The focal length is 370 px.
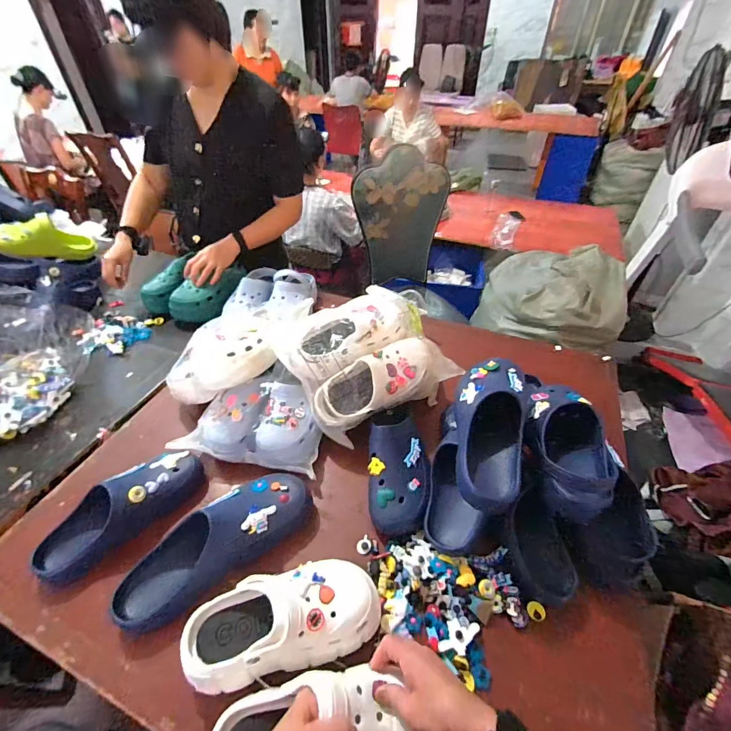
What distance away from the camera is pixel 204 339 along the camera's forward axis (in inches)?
29.59

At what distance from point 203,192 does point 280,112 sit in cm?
31.6

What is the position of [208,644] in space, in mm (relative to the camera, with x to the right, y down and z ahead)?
(-201, 357, 468)

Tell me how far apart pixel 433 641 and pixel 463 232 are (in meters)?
2.469

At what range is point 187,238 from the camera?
119.0cm

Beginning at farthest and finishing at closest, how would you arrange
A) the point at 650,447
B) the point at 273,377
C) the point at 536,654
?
the point at 650,447, the point at 273,377, the point at 536,654

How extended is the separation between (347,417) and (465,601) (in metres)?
0.340

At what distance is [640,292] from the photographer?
2207 millimetres

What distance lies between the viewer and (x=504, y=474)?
0.518 m

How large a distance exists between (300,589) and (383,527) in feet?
0.542

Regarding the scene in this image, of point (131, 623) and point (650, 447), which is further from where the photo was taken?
point (650, 447)

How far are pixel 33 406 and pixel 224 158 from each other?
0.789 m

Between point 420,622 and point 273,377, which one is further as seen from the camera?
point 273,377

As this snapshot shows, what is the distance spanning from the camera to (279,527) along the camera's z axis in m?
0.580

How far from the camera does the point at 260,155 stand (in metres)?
1.057

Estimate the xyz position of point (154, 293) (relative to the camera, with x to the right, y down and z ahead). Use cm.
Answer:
(-60.1, -20.6, 104.3)

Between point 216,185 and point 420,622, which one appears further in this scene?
point 216,185

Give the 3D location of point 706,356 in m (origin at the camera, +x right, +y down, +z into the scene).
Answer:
(1.812, -0.048, 1.941)

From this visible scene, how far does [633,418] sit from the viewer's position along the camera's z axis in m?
1.587

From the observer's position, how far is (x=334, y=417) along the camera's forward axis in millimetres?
686

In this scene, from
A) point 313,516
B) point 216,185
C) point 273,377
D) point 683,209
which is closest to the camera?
point 313,516

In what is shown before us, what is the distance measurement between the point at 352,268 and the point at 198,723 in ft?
6.294

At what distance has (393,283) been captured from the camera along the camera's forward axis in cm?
179.5
